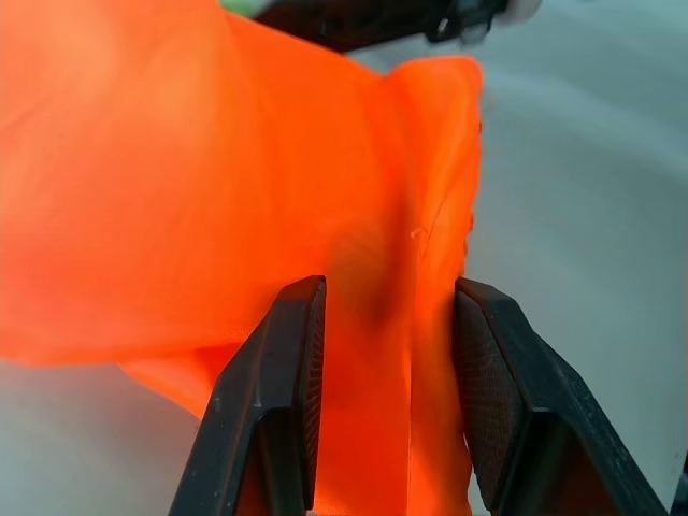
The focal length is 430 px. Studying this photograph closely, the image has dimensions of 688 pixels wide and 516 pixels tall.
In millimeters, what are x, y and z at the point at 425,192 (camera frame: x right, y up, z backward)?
(22, 18, -113)

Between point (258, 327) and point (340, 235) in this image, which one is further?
point (340, 235)

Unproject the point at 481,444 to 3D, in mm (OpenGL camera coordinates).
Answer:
(24, -32, -73)

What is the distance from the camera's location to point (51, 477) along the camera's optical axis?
0.101m

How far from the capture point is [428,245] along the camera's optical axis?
0.328ft

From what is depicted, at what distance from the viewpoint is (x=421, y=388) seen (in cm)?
8.4

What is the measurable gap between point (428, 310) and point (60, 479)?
9.7cm

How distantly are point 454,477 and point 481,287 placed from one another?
37 millimetres

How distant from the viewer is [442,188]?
0.112 m

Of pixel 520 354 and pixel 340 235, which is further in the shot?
pixel 340 235

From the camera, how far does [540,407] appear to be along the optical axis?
60 mm

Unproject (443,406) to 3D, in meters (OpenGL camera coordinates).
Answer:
(0.019, -0.029, -0.082)

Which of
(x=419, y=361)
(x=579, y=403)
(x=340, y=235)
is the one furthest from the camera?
(x=340, y=235)

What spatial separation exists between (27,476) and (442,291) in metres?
0.108

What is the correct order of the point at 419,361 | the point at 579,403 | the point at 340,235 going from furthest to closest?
the point at 340,235 > the point at 419,361 > the point at 579,403

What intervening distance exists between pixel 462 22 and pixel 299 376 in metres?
0.154

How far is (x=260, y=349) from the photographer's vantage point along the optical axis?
7.0 cm

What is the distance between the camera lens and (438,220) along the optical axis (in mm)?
106

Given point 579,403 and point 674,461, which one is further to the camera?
point 674,461

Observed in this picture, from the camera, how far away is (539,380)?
0.210ft

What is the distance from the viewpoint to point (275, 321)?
0.075 m

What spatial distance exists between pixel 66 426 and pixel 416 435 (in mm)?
88

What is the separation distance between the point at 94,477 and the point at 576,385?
11.0 centimetres
